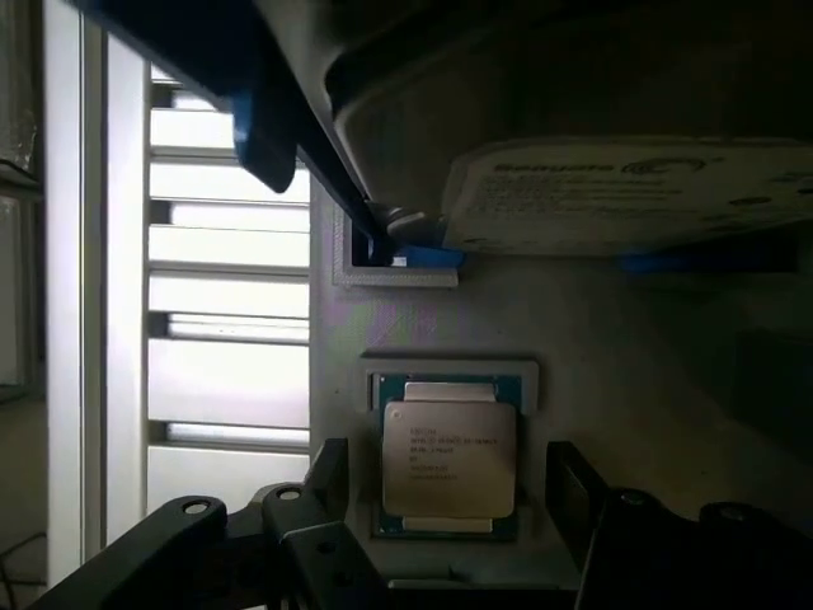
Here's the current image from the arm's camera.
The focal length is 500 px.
> How wide is the cpu near [451, 459] where the fingers would close on it? Answer in a sentence.
The physical width of the cpu near [451, 459] comes out to 4.3 centimeters.
> distance from camera to the cpu near [451, 459]? Tell me briefly.
The camera depth at the cpu near [451, 459] is 15.8 centimeters.
> Tell me how far into the scene the grey holder near [451, 369] sits, measured from the camera. Answer in a sentence.
From the lens, the grey holder near [451, 369] is about 16.1 centimeters away.
> The grey holder near [451, 369] and the cpu near [451, 459]: distance? Answer in a sentence.
The distance separating the grey holder near [451, 369] and the cpu near [451, 459] is roughly 2.8 centimeters.
